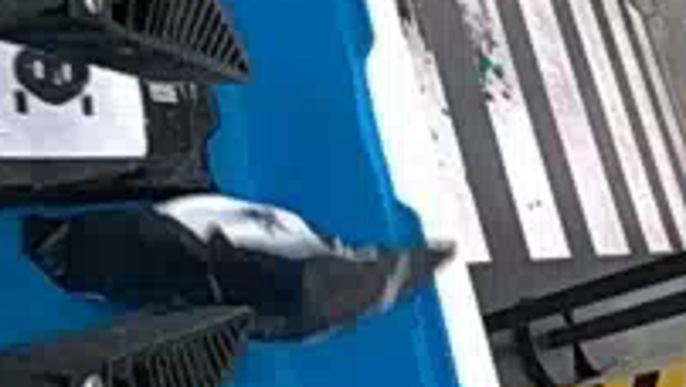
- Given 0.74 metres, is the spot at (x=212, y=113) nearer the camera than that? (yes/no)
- yes
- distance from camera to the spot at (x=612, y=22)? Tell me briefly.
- Approximately 5.05 metres.
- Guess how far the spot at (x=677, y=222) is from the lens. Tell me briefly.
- Depth: 4.71 metres.
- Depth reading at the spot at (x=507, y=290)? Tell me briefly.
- 2.30 metres.
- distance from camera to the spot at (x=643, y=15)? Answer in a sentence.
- The spot at (x=643, y=15) sits about 6.24 metres away.
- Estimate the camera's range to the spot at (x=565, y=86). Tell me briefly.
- Approximately 3.54 metres.
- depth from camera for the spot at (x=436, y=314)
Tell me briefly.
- Somewhere near 0.32 metres.
